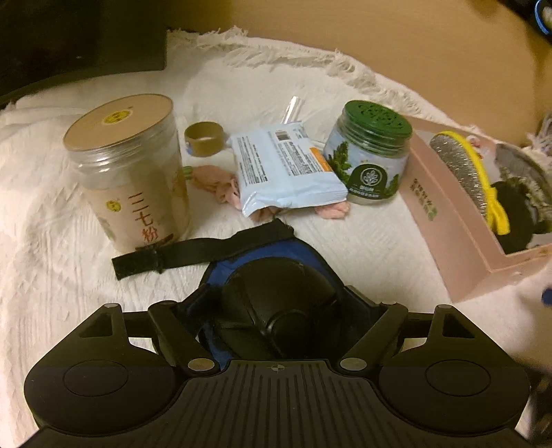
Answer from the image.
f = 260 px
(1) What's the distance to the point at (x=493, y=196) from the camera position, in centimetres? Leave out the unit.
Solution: 14.1
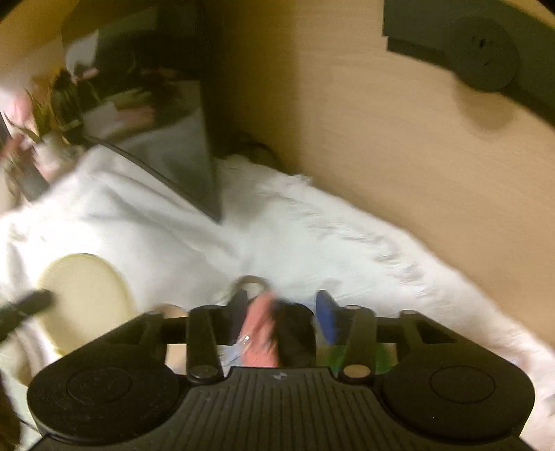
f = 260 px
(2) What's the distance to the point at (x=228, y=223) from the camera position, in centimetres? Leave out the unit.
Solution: 38.1
